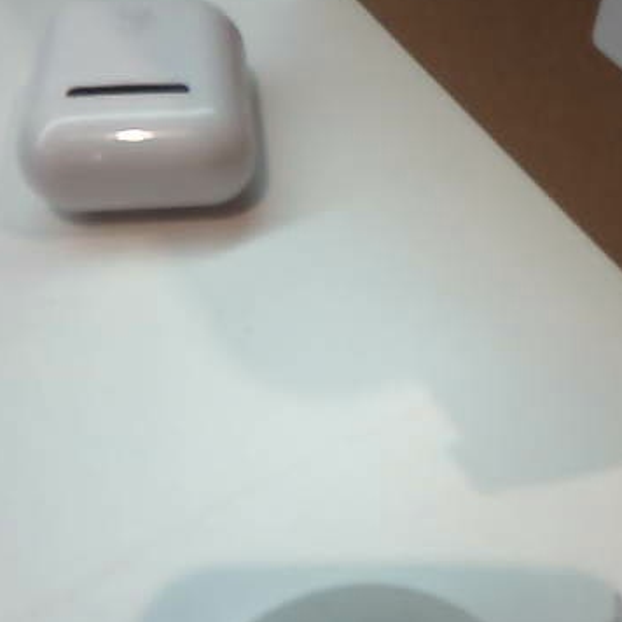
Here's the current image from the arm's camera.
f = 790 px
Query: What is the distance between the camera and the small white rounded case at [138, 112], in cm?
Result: About 14.2 centimeters.
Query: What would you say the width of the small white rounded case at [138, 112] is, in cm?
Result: It measures about 3.9 centimeters.
